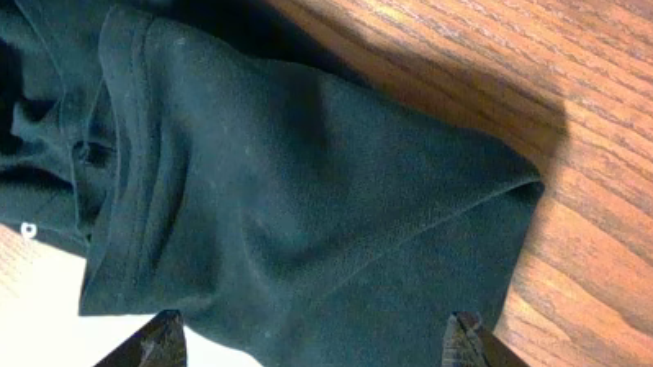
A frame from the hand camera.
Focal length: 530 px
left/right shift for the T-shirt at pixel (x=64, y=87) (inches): left 4.5
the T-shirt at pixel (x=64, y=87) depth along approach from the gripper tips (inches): 6.3
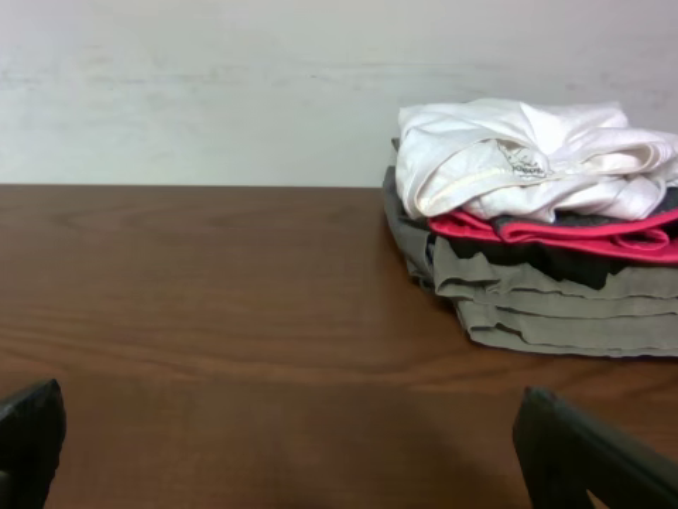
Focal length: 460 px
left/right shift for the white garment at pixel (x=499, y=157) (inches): right 6.4
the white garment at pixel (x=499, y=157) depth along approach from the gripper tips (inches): 11.4
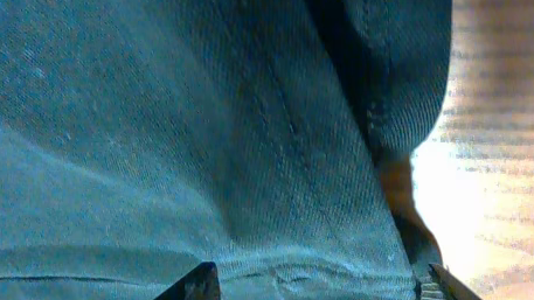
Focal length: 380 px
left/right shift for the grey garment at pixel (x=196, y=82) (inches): left 1.3
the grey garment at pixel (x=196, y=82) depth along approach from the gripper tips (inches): 1.2
